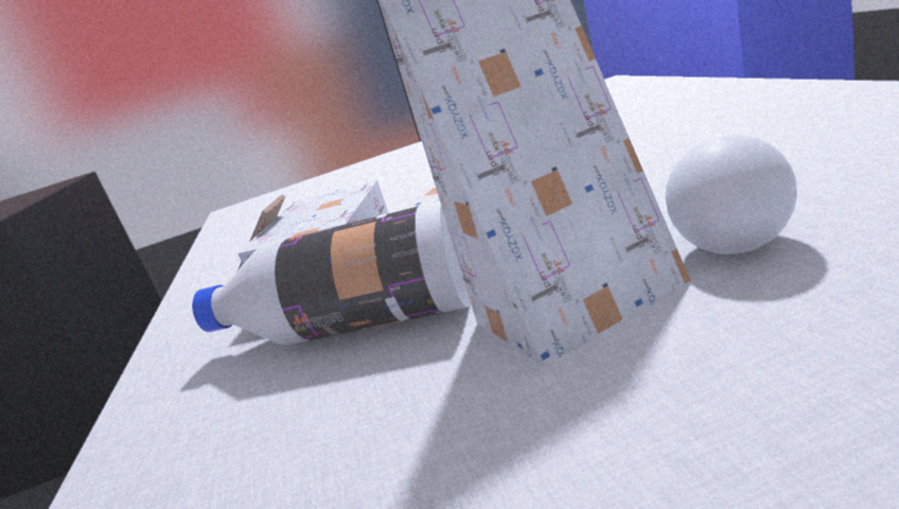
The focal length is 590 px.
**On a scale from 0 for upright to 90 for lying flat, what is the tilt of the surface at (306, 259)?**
50 deg

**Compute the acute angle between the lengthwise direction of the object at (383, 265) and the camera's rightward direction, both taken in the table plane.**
6 deg

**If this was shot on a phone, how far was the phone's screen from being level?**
69 deg

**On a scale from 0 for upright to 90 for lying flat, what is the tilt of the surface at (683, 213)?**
1 deg

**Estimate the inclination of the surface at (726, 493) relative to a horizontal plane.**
0 deg

